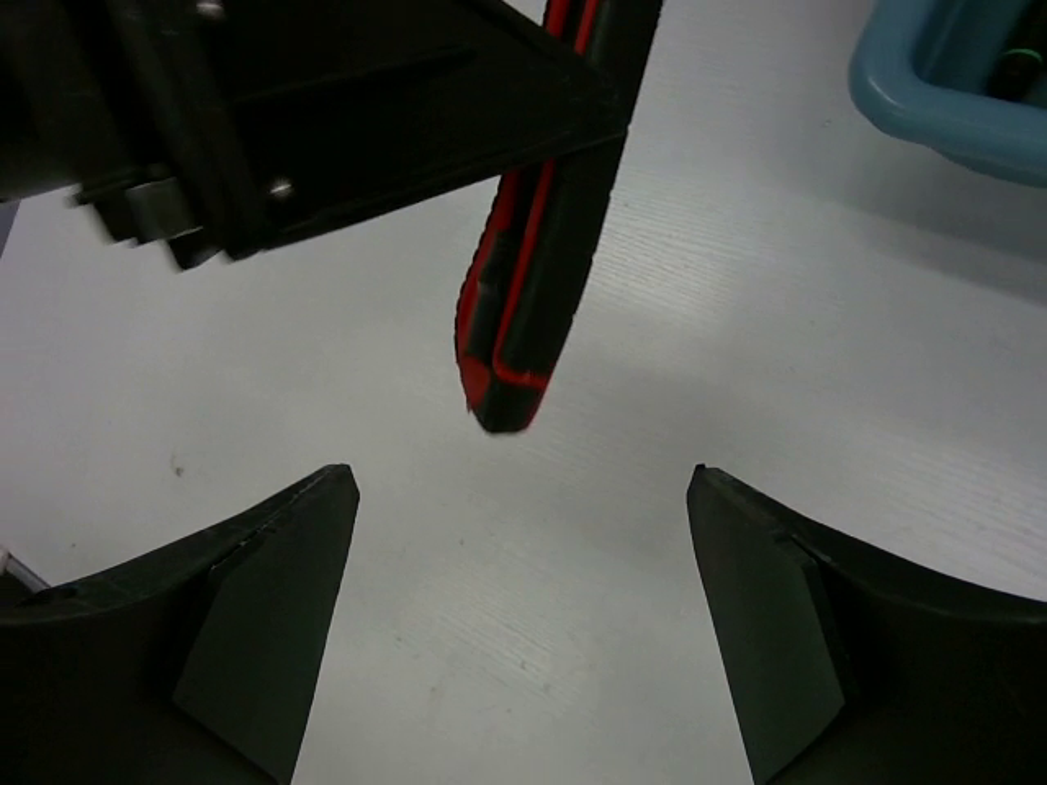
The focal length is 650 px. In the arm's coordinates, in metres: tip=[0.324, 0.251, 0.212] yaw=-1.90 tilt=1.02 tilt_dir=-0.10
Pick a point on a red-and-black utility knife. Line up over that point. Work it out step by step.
Red-and-black utility knife: at (525, 282)
Spot straight below the gripper: (662, 474)
Error right in the picture ≈ 0.002 m
Error up in the picture ≈ 0.046 m
Picture right, in the arm's axes = (cos(yaw), sin(yaw)) = (cos(-1.90), sin(-1.90)) = (-0.323, -0.946)
Picture up, in the arm's axes = (-sin(yaw), cos(yaw)) = (0.946, -0.323)
Move = error right × picture right + error up × picture up = 0.002 × (-0.323, -0.946) + 0.046 × (0.946, -0.323) = (0.043, -0.017) m
Goal = tip + move = (0.324, 0.251) + (0.043, -0.017) = (0.367, 0.234) m
Length of the move = √(0.043² + (-0.017)²) = 0.046 m
Already lined up (within 0.02 m)? 0.046 ≥ 0.02, so no
